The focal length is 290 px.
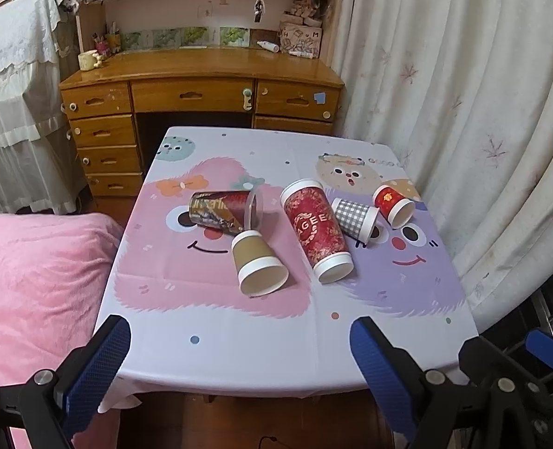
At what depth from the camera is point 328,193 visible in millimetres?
653

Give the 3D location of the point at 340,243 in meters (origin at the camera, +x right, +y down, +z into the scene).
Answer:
(0.102, 0.029, 0.449)

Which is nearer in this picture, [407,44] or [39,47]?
[407,44]

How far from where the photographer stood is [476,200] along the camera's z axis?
1.713 ft

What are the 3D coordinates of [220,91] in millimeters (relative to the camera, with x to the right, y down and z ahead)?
(-221, -562, 1089)

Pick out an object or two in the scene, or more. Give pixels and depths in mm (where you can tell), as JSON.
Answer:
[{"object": "brown cup", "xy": [256, 264], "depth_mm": 403}, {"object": "table", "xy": [249, 349], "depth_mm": 381}, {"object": "wooden desk", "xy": [202, 94], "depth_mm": 1087}, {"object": "dark patterned cup", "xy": [223, 211], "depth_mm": 468}, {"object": "curtain", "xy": [480, 103]}, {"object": "small red cup", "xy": [392, 205], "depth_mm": 574}]

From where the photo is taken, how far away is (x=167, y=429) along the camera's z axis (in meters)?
0.770

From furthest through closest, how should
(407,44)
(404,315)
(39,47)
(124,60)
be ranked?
(124,60) > (39,47) > (407,44) > (404,315)

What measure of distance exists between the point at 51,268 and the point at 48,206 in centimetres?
108.2

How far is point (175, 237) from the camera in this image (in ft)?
1.648

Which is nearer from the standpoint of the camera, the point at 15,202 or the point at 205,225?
the point at 205,225

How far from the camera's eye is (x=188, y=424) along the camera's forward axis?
0.803 metres

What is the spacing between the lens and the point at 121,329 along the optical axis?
0.312 ft

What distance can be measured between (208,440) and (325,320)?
766 mm

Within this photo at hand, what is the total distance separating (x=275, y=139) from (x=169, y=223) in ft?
1.364

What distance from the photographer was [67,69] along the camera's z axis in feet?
3.369

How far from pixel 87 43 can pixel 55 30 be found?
0.232 meters

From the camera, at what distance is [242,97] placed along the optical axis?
3.659ft
